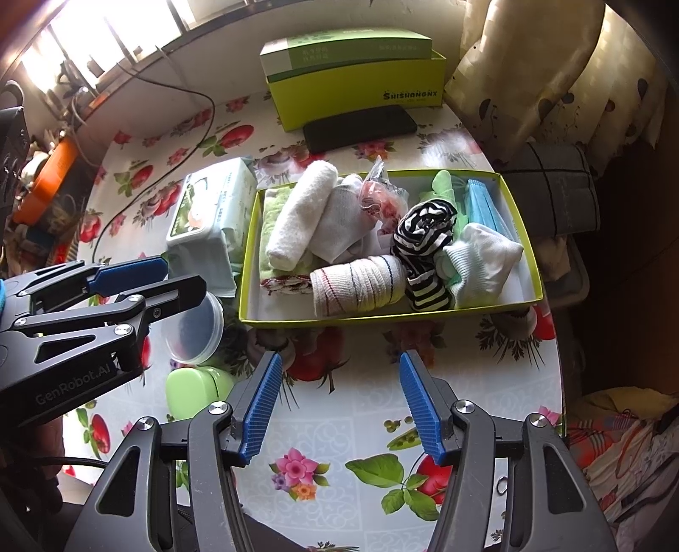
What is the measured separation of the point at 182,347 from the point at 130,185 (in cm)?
47.8

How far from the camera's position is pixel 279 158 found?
1.119ft

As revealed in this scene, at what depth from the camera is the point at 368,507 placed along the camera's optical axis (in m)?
0.179

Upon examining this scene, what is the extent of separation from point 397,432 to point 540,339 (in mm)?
172

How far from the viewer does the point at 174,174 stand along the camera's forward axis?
1.249ft

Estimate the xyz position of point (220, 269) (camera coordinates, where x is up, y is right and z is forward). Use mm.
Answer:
(19, -118, 240)

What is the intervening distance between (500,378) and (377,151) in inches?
12.25

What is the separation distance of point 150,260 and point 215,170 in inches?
6.94

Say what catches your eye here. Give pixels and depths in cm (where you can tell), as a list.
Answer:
- white rolled towel (297, 212): 20.5 cm
- striped sock roll (425, 242): 19.5 cm
- banded cloth roll (361, 288): 20.5 cm
- shallow green tray (520, 212)

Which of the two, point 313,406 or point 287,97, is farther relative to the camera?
point 287,97

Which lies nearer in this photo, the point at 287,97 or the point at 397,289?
the point at 397,289

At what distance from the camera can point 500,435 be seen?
6.2 cm

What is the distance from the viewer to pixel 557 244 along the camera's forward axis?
45.5cm

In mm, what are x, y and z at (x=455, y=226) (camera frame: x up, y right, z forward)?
(61, 113, 231)

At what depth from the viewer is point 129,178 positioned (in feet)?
1.351

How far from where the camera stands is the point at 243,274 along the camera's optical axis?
0.239m

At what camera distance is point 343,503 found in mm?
183

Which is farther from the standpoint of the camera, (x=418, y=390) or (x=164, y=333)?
(x=164, y=333)
